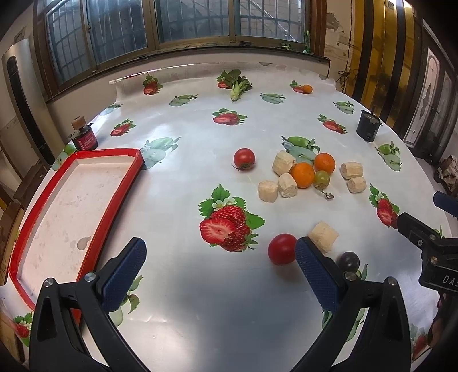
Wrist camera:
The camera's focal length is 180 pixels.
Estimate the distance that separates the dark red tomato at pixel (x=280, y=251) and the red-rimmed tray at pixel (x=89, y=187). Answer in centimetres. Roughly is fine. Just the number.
31
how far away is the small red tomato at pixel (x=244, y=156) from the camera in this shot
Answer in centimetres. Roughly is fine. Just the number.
24
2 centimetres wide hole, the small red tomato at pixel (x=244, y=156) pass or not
no
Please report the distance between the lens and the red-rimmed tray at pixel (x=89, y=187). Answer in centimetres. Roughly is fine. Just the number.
25
